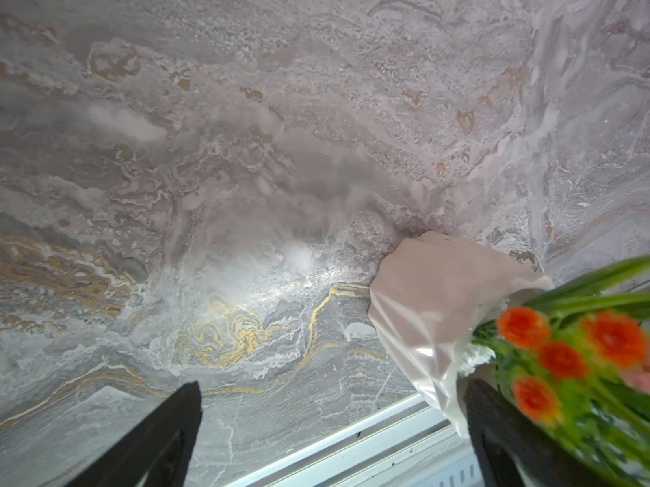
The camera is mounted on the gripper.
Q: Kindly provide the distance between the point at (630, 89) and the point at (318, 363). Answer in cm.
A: 31.5 centimeters
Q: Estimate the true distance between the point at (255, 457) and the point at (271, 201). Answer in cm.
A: 17.4 centimeters
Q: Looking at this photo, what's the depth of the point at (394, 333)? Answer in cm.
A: 15.6 centimeters
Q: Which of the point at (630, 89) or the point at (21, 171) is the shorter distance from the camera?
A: the point at (21, 171)
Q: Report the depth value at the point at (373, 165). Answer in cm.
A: 17.2 centimeters
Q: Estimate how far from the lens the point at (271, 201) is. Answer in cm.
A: 16.3 centimeters
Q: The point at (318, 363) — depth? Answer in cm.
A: 19.7 centimeters
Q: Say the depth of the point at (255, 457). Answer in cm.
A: 20.3 centimeters
